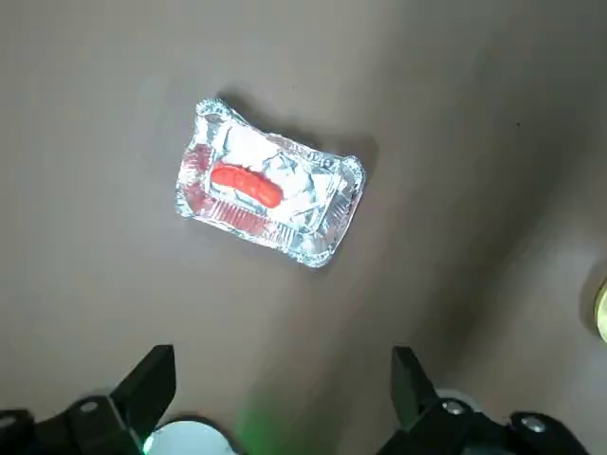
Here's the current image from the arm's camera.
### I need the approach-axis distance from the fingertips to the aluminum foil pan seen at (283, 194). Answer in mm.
Something like 361mm.

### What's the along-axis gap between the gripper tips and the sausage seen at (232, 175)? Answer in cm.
Roughly 35.0cm.

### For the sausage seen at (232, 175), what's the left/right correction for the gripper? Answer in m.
It comes to 0.095m left.

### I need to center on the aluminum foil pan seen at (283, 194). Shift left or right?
Pretty sure it's left.

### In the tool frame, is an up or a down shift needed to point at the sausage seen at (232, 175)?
You'd move up.

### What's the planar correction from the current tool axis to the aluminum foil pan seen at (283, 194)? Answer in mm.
The gripper should go 28mm left and 58mm up.

